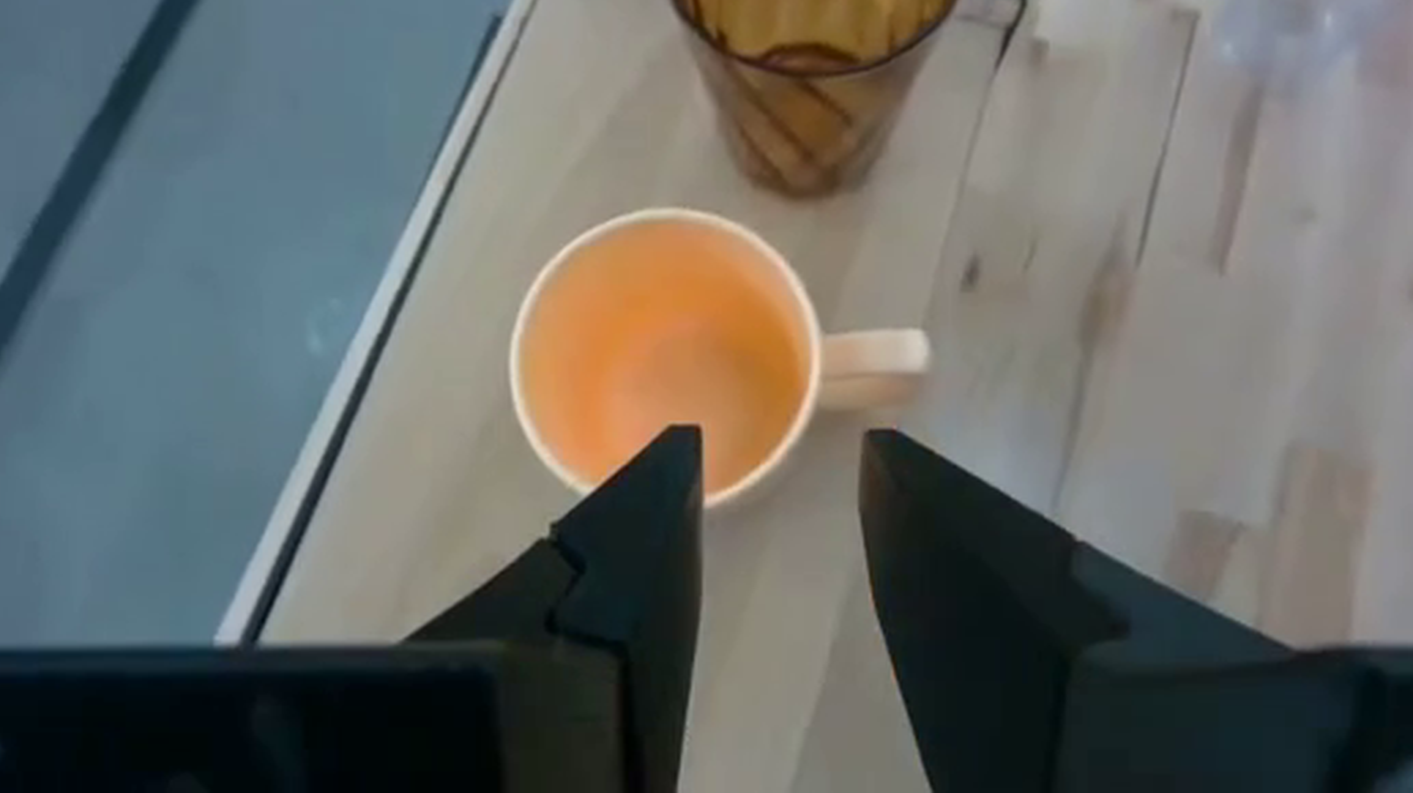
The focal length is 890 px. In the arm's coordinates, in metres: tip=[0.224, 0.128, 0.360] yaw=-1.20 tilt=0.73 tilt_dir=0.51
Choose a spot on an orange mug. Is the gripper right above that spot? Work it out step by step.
Orange mug: at (668, 332)
Where the gripper would land: (808, 585)
Gap right in the image: about -0.042 m
Gap up in the image: about 0.079 m
Image right, in the arm's axes = (cos(yaw), sin(yaw)) = (cos(-1.20), sin(-1.20)) = (0.362, -0.932)
Image up, in the arm's axes = (-sin(yaw), cos(yaw)) = (0.932, 0.362)
Move = gap right * image right + gap up * image up = -0.042 * (0.362, -0.932) + 0.079 * (0.932, 0.362) = (0.058, 0.068) m
New position = tip + move = (0.224, 0.128) + (0.058, 0.068) = (0.282, 0.196) m
Distance to move = sqrt(0.058^2 + 0.068^2) = 0.089 m
Lined up (within 0.02 m)? 0.089 >= 0.02, so no
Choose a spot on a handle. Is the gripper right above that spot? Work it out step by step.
Handle: at (873, 359)
Where the gripper would land: (808, 585)
Gap right in the image: about 0.023 m
Gap up in the image: about 0.059 m
Image right, in the arm's axes = (cos(yaw), sin(yaw)) = (cos(-1.20), sin(-1.20)) = (0.362, -0.932)
Image up, in the arm's axes = (-sin(yaw), cos(yaw)) = (0.932, 0.362)
Move = gap right * image right + gap up * image up = 0.023 * (0.362, -0.932) + 0.059 * (0.932, 0.362) = (0.063, 0.000) m
New position = tip + move = (0.224, 0.128) + (0.063, 0.000) = (0.287, 0.128) m
Distance to move = sqrt(0.063^2 + 0.000^2) = 0.063 m
Lined up (within 0.02 m)? 0.063 >= 0.02, so no
